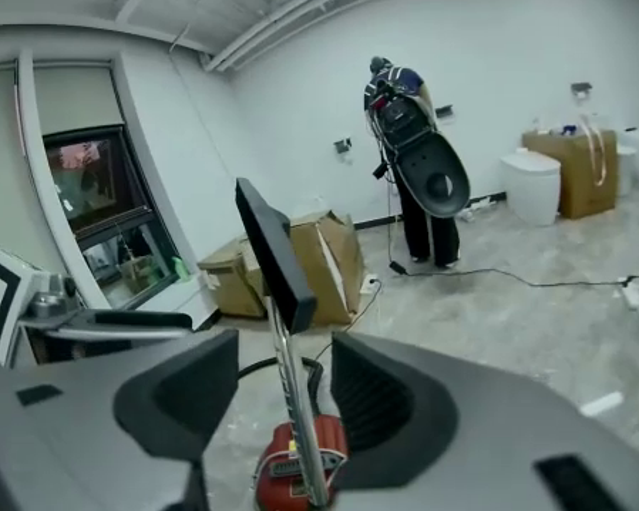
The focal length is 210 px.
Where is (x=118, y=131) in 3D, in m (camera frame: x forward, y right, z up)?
(1.117, -1.636, 0.980)

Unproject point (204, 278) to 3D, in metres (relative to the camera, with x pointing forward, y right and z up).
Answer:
(1.525, -0.883, -0.198)

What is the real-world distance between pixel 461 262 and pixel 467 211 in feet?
2.711

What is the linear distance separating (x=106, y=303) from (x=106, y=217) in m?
0.718

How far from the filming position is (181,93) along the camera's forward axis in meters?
1.426

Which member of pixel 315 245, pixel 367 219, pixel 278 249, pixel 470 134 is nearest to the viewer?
pixel 278 249

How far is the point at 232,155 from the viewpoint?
6.605 feet

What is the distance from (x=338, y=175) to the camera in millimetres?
2365

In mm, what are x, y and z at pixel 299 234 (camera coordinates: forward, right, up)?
(1098, -101, 109)

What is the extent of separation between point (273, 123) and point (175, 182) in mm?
1434

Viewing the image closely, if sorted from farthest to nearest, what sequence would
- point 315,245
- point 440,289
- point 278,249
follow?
1. point 440,289
2. point 315,245
3. point 278,249

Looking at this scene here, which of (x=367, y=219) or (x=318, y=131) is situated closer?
(x=318, y=131)

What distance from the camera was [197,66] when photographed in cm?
157.3

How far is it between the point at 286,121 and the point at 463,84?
1.936 m

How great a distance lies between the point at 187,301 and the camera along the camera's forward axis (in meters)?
1.509

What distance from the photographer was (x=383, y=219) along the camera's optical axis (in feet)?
8.093

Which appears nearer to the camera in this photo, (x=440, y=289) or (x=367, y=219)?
(x=440, y=289)

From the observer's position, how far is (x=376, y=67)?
3.845 feet

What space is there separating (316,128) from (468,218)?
6.002 feet

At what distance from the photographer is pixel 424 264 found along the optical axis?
1.583m

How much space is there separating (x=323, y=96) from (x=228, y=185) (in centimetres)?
142.8

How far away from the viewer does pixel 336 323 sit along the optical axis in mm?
1336

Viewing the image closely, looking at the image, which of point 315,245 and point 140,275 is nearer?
point 315,245
